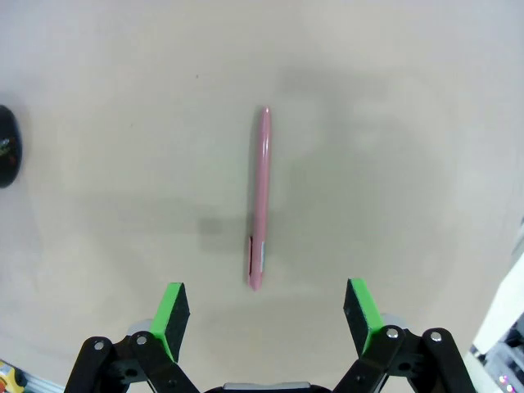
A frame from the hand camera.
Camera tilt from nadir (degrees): 15
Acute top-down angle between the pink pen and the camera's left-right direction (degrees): 86
